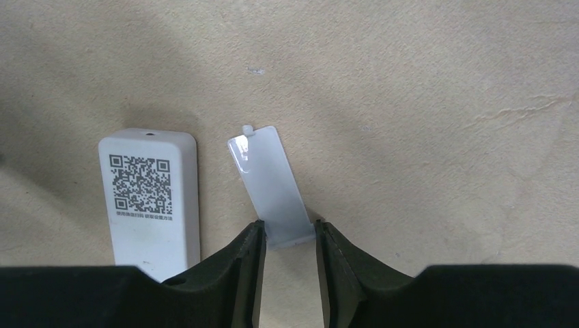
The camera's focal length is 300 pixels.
For alignment with the white remote control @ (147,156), the direction of travel is left.
The z-distance from the camera to the white remote control is 121 millimeters.
